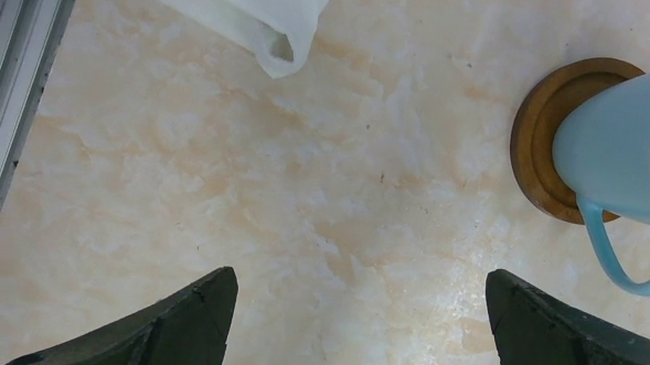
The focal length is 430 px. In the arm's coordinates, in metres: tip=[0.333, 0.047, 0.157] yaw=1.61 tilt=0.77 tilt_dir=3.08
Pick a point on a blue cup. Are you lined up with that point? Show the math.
Blue cup: at (629, 152)
Spot straight below the gripper: (344, 232)
Gap right in the picture: about 0.129 m
Gap up in the picture: about 0.047 m
Picture right, in the arm's axes = (cos(yaw), sin(yaw)) = (cos(1.61), sin(1.61)) = (-0.039, 0.999)
Picture up, in the arm's axes = (-sin(yaw), cos(yaw)) = (-0.999, -0.039)
Move = gap right * picture right + gap up * picture up = 0.129 * (-0.039, 0.999) + 0.047 * (-0.999, -0.039) = (-0.052, 0.127) m
Target = tip + move = (0.333, 0.047) + (-0.052, 0.127) = (0.281, 0.174) m
Length of the move = sqrt((-0.052)^2 + 0.127^2) = 0.137 m
Lined up (within 0.02 m)? 0.137 >= 0.02, so no
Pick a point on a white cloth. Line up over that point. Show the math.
White cloth: at (266, 4)
Spot straight below the gripper: (344, 232)
Gap right in the picture: about -0.041 m
Gap up in the picture: about 0.124 m
Picture right, in the arm's axes = (cos(yaw), sin(yaw)) = (cos(1.61), sin(1.61)) = (-0.039, 0.999)
Picture up, in the arm's axes = (-sin(yaw), cos(yaw)) = (-0.999, -0.039)
Move = gap right * picture right + gap up * picture up = -0.041 * (-0.039, 0.999) + 0.124 * (-0.999, -0.039) = (-0.122, -0.046) m
Target = tip + move = (0.333, 0.047) + (-0.122, -0.046) = (0.211, 0.001) m
Length of the move = sqrt((-0.122)^2 + (-0.046)^2) = 0.130 m
Lined up already (within 0.02 m)? 0.130 >= 0.02, so no
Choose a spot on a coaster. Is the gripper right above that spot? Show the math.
Coaster: at (572, 84)
Spot straight below the gripper: (344, 232)
Gap right in the picture: about 0.148 m
Gap up in the picture: about 0.095 m
Picture right, in the arm's axes = (cos(yaw), sin(yaw)) = (cos(1.61), sin(1.61)) = (-0.039, 0.999)
Picture up, in the arm's axes = (-sin(yaw), cos(yaw)) = (-0.999, -0.039)
Move = gap right * picture right + gap up * picture up = 0.148 * (-0.039, 0.999) + 0.095 * (-0.999, -0.039) = (-0.101, 0.144) m
Target = tip + move = (0.333, 0.047) + (-0.101, 0.144) = (0.232, 0.191) m
Length of the move = sqrt((-0.101)^2 + 0.144^2) = 0.176 m
Lined up (within 0.02 m)? 0.176 >= 0.02, so no
